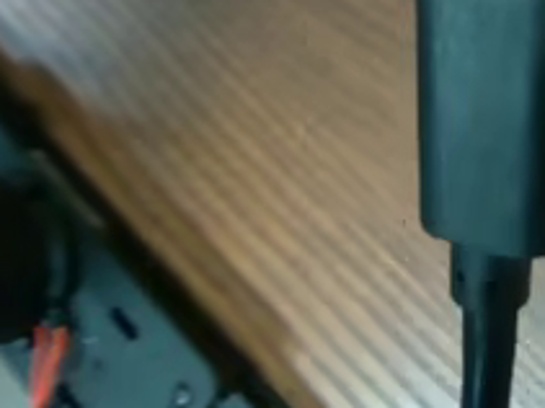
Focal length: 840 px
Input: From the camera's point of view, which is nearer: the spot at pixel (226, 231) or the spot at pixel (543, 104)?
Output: The spot at pixel (543, 104)
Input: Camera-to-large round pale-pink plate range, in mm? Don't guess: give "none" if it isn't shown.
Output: none
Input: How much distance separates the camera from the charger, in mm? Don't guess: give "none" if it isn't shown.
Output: About 76 millimetres
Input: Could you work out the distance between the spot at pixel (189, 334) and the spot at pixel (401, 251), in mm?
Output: About 84 millimetres
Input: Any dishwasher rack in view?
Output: No
